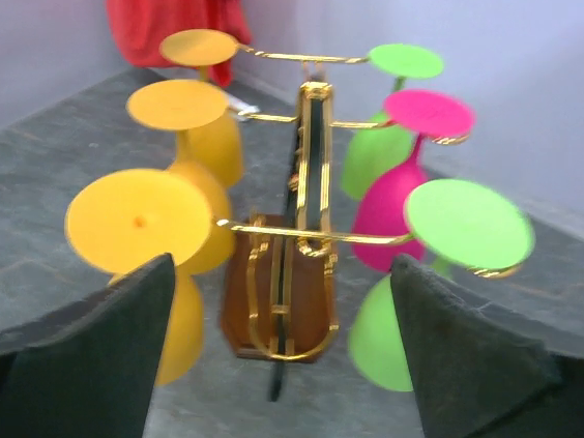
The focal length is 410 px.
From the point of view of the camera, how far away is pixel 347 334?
0.49 metres

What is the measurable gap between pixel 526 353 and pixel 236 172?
46.7cm

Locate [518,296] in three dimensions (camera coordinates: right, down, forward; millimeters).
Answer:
(310, 106, 553)

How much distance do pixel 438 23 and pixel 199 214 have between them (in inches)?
20.34

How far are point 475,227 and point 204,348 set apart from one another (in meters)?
0.34

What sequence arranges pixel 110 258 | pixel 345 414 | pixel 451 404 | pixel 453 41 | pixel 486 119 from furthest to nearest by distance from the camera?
pixel 486 119, pixel 453 41, pixel 345 414, pixel 110 258, pixel 451 404

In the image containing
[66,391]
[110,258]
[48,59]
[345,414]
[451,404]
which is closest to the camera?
[66,391]

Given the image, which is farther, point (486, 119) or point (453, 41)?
point (486, 119)

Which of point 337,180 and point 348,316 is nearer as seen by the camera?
point 348,316

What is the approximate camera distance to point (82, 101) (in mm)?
756

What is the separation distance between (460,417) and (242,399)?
15.02 inches

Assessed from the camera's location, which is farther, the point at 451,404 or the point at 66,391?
the point at 451,404

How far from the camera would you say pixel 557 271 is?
588mm

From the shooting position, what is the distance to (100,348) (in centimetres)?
8.9

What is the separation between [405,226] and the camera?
37.6cm

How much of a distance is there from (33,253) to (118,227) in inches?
15.64

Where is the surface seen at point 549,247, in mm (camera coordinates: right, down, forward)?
(394, 44, 618)

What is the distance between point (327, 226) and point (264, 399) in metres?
0.26

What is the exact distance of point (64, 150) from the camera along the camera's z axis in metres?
0.66

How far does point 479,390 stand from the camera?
8.3cm

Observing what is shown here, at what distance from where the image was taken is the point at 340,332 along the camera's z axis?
493 mm

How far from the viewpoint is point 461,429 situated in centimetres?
9.2

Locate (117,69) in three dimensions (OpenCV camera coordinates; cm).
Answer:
(-37.2, -31.7, 85.1)
